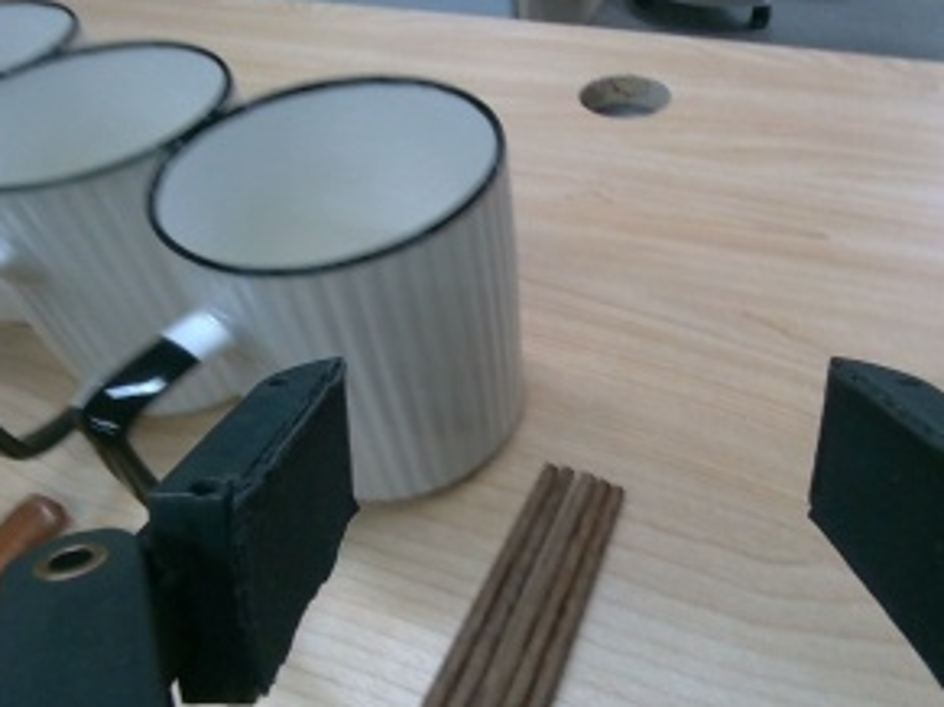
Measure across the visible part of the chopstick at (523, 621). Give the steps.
Physical size: about 2.6 cm
Edge pixels: (479, 599), (569, 644)
Apparent size = sqrt((569 - 479)^2 + (644 - 599)^2) = 101 px
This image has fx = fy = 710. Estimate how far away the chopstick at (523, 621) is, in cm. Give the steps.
Depth = focal length * physical size / apparent size = 710 * 2.6 / 101 = 18.3 cm
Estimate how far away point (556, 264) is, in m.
0.29
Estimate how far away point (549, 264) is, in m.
0.29
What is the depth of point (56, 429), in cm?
20.8
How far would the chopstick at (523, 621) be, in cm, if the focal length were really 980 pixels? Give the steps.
Depth = focal length * physical size / apparent size = 980 * 2.6 / 101 = 25.2 cm
